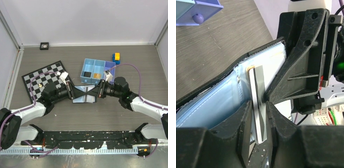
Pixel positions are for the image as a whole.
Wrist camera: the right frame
Operator: What depth does the camera see the holder located at (214, 101) at? Reply in plain English.
Robot: In this image, the depth of the holder located at (214, 101) is roughly 11cm.
Operator: Give the depth of the spot at (203, 10) relative to the camera. Reply in plain English.
Robot: The camera sees the spot at (203, 10) at a depth of 28cm.
Operator: Estimate how far from the lens the spot at (208, 43) is. Reply in plain English.
Robot: From where the picture was taken, the spot at (208, 43) is about 35cm away.
Operator: How far are the holder located at (214, 101) and the spot at (181, 77) from each other? Reply in plain English.
Robot: The spot at (181, 77) lies at a distance from the holder located at (214, 101) of about 19cm.
Operator: Compare the spot at (187, 7) with the spot at (232, 67): which one is closer to the camera? Reply in plain English.
Robot: In the depth comparison of the spot at (187, 7) and the spot at (232, 67), the closer one is the spot at (232, 67).
Operator: The spot at (288, 97) — depth? Reply in plain English.
Robot: In this image, the depth of the spot at (288, 97) is roughly 17cm.
